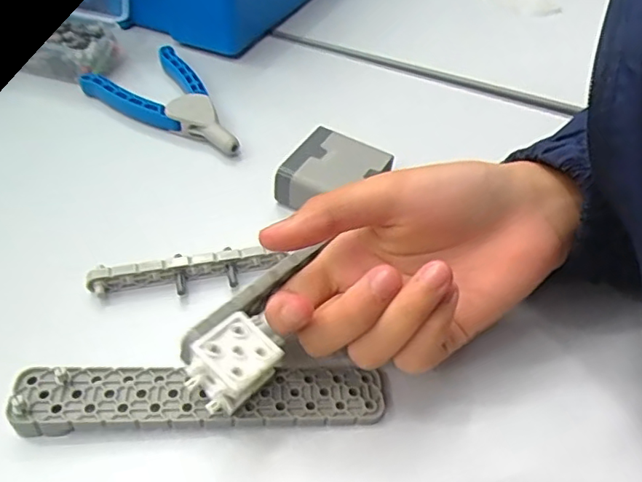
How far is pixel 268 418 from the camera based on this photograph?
0.228 m

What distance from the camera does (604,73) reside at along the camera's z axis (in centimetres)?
18.8

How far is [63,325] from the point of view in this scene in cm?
53.2

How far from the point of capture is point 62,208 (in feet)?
1.495

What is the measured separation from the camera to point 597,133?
192 mm

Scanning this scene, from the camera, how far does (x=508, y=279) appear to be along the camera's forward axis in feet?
0.783

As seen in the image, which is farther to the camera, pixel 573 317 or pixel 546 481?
pixel 573 317

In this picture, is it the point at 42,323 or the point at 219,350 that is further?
the point at 42,323

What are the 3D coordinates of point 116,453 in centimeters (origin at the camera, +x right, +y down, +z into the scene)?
(-8.2, 8.5, 22.4)

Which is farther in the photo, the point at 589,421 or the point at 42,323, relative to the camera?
the point at 42,323

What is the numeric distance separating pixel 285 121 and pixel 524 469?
33.4cm

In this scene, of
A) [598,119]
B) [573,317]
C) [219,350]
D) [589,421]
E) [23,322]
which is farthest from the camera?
[23,322]

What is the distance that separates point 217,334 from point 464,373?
0.114 m

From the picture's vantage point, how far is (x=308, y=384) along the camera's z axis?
0.241m

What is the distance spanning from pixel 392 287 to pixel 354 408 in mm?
58

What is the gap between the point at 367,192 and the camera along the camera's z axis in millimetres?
233

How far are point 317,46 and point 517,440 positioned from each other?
346 millimetres

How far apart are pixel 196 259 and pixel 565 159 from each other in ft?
0.586

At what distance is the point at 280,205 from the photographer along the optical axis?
0.326m

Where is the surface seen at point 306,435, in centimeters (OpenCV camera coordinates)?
(-0.6, 8.1, 23.2)

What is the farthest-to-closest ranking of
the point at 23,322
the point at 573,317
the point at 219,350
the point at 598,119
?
the point at 23,322 → the point at 573,317 → the point at 219,350 → the point at 598,119

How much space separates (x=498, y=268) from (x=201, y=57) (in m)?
0.297

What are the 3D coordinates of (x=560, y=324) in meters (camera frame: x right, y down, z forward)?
(0.120, 0.042, 0.279)
